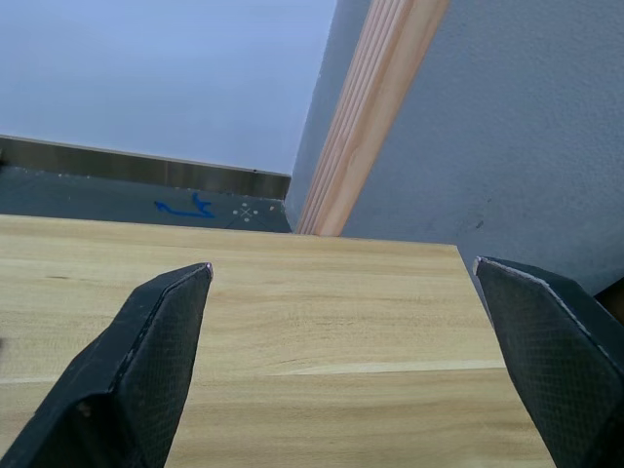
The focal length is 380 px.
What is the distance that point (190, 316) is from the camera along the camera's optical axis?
88mm

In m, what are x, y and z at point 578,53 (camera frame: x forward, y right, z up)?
(0.483, 0.348, 0.230)

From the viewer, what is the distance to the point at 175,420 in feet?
0.258

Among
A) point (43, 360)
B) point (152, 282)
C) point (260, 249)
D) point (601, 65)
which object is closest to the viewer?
point (152, 282)

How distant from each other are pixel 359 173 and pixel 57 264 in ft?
0.645

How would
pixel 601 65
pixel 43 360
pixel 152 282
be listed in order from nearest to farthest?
1. pixel 152 282
2. pixel 43 360
3. pixel 601 65

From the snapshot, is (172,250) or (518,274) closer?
(518,274)

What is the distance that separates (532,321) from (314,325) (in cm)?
14.1

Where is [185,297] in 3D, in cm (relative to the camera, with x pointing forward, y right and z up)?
(8.5, -2.8, -1.5)

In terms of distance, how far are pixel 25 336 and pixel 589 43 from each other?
2.098 feet

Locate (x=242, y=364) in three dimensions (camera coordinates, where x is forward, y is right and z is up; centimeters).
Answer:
(18.3, -3.3, -6.5)

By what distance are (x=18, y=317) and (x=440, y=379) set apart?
0.213 meters

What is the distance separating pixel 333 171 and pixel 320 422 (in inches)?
6.15

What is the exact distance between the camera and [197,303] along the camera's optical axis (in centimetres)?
9.3

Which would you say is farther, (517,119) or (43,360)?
(517,119)

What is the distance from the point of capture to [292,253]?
24.1 centimetres

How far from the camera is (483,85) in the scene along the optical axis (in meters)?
0.543

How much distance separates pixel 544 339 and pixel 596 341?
0.042 feet

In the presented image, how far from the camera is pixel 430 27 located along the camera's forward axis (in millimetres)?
215

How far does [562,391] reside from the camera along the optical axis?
0.070 meters

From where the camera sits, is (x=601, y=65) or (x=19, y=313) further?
(x=601, y=65)

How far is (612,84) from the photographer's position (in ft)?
1.668

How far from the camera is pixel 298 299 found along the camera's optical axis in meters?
0.218
